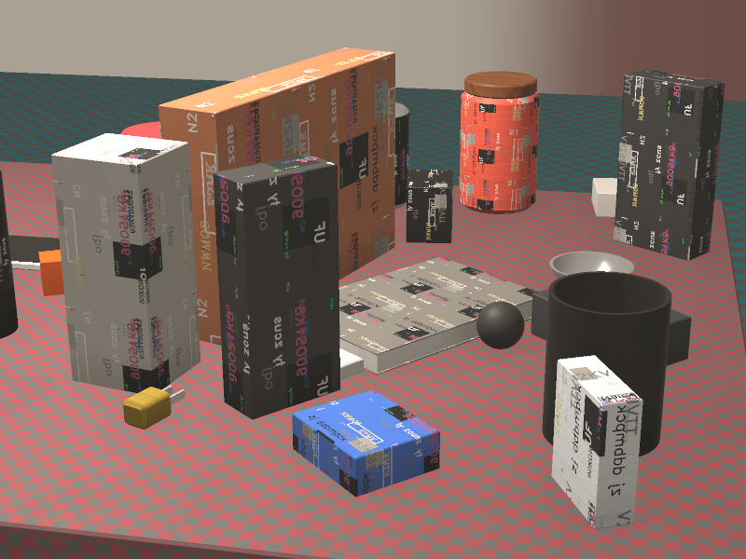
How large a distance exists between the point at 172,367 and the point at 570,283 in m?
0.317

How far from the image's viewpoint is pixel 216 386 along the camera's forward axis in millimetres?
1008

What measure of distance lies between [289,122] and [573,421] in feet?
1.350

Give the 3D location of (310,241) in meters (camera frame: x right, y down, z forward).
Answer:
(-0.045, -0.028, 0.941)

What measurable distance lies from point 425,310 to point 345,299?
0.074 m

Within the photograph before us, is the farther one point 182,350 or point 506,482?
point 182,350

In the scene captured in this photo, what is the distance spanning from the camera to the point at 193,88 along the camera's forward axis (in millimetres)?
5632

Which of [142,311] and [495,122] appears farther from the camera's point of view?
[495,122]

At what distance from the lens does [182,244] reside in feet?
3.276

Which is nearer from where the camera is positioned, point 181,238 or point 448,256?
point 181,238

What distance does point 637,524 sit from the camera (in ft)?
2.668

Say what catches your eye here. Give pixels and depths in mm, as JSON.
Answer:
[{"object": "box", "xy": [668, 162], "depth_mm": 1264}]

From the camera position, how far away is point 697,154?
1.238 meters

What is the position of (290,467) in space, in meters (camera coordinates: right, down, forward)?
(-0.057, 0.129, 0.885)

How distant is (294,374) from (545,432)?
0.192m

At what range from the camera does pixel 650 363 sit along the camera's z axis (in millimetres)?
875

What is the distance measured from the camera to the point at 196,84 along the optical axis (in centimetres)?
572.4

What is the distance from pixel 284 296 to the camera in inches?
36.98
